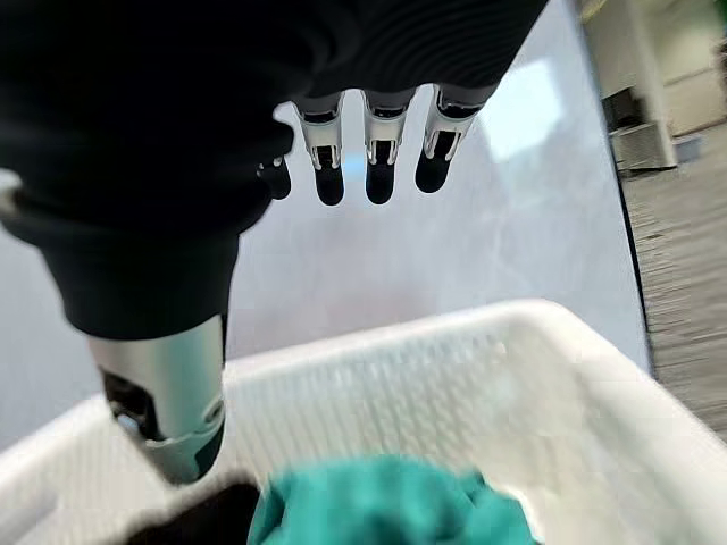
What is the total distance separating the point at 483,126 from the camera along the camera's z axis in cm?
47.8

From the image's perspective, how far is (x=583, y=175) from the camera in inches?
18.29

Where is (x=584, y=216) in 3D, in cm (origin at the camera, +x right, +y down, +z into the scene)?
(31.2, -9.8, 47.3)

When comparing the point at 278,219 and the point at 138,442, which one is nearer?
the point at 138,442

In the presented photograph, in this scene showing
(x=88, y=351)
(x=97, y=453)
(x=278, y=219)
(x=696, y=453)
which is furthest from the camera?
(x=88, y=351)

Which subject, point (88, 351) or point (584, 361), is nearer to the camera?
point (584, 361)

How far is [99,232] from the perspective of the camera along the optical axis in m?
0.053

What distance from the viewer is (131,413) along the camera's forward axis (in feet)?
0.316

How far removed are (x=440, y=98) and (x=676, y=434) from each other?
0.573 ft

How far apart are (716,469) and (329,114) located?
7.70 inches

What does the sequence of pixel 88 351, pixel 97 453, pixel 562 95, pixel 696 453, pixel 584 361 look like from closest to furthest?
pixel 696 453 < pixel 584 361 < pixel 97 453 < pixel 562 95 < pixel 88 351

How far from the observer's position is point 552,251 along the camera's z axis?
1.607 ft

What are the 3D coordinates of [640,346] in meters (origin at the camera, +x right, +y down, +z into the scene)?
(0.397, 0.076, 0.488)

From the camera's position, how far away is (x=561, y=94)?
1.484 ft

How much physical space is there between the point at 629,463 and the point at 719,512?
0.063 meters

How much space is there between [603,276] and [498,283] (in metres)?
0.131

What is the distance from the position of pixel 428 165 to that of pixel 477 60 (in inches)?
4.20

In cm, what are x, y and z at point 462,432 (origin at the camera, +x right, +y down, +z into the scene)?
(9.8, 11.9, 30.4)

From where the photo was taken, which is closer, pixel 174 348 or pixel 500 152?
pixel 174 348

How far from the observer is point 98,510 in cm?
25.8

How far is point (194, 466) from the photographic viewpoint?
0.112 metres

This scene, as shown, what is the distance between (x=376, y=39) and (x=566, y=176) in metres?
0.501

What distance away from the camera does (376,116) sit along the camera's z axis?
5.83 inches
